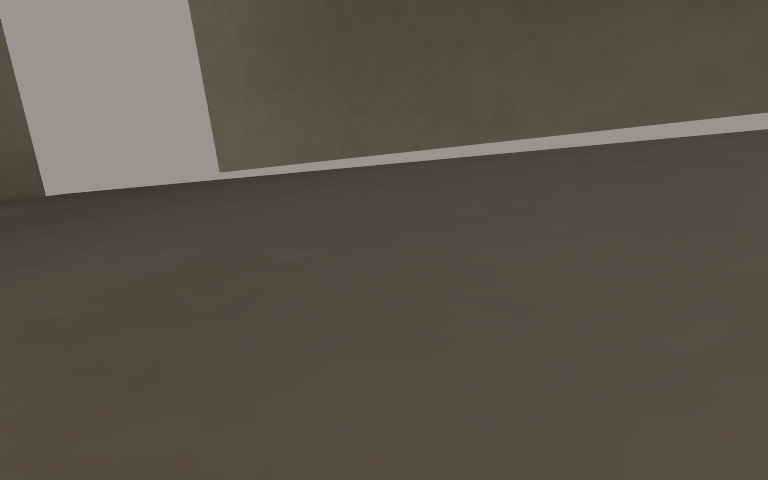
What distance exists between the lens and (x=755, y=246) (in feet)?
0.969

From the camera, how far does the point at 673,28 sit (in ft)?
12.579

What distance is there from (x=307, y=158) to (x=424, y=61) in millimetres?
2410

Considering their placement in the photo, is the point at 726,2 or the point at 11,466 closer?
the point at 11,466

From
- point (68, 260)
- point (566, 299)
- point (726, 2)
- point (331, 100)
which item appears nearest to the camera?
point (566, 299)

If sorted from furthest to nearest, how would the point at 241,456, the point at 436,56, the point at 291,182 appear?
the point at 436,56
the point at 291,182
the point at 241,456

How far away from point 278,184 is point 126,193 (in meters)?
1.686

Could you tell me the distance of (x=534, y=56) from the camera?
4581mm

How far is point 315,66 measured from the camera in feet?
21.210

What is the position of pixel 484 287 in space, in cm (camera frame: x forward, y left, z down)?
(28.0, -5.9, 2.8)

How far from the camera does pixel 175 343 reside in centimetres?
25.0

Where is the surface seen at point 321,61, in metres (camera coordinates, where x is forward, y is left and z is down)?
(6.373, 0.842, -2.404)

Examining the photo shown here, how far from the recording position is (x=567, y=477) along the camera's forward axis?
121 mm

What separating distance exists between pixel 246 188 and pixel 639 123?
12.214ft

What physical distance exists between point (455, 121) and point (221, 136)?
15.539 feet

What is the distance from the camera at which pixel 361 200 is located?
84.9 cm

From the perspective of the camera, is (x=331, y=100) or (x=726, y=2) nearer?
(x=726, y=2)

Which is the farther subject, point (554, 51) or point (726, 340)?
point (554, 51)

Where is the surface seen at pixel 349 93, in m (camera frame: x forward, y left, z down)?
(6.184, 0.451, -1.914)

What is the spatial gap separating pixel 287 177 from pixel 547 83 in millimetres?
3246

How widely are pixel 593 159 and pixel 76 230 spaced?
45.03 inches

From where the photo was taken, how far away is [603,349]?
0.186 metres

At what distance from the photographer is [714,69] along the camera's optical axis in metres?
3.725
